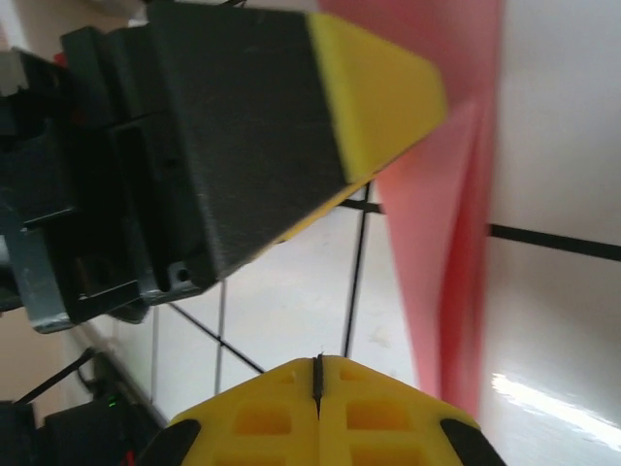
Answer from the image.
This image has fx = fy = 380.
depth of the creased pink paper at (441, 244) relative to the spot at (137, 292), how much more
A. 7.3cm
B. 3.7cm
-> B
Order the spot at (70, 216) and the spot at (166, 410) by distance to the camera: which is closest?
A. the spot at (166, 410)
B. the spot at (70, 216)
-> B
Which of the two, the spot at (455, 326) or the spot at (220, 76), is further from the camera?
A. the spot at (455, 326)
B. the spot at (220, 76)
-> A
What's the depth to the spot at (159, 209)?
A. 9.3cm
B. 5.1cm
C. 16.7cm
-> A
